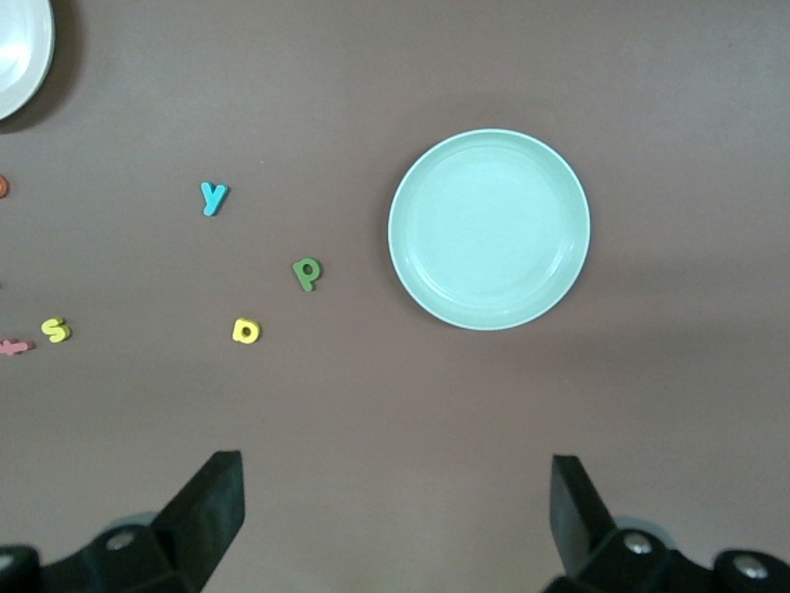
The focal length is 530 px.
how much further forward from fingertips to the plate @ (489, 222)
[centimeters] Around 37.9 centimeters to go.
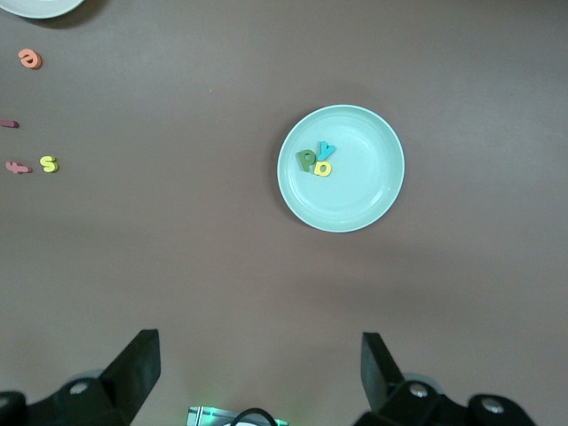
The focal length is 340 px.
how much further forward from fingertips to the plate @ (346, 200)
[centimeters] Around 40.8 centimeters to go.
